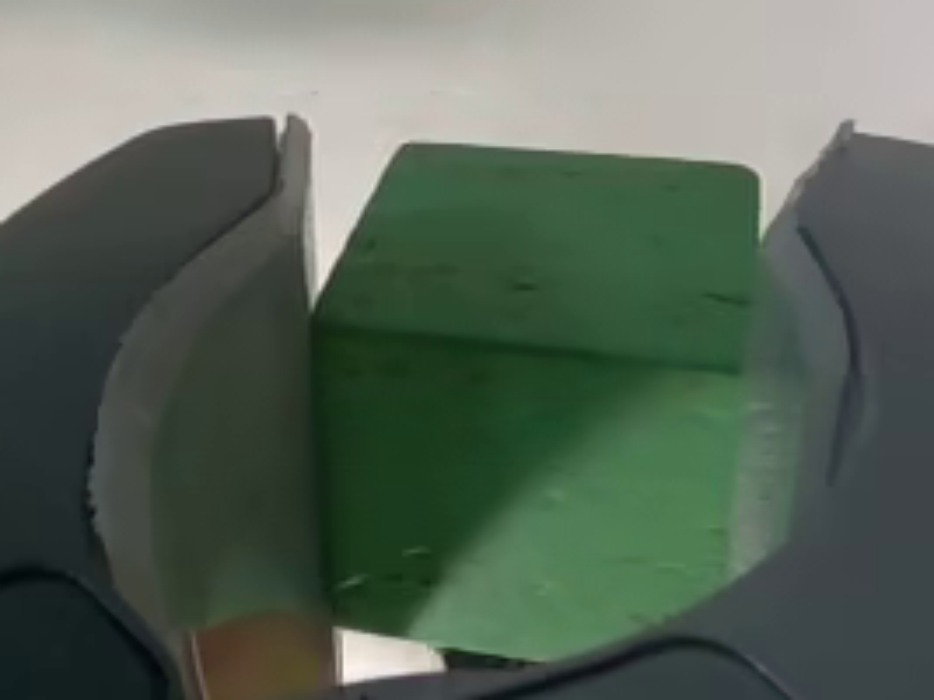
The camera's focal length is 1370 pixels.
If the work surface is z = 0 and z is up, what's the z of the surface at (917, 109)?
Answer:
0.0 centimeters.
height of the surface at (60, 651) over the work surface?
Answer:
15.8 centimeters.
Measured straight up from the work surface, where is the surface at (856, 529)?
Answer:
14.8 centimeters.
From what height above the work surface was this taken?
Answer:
20.4 centimeters.
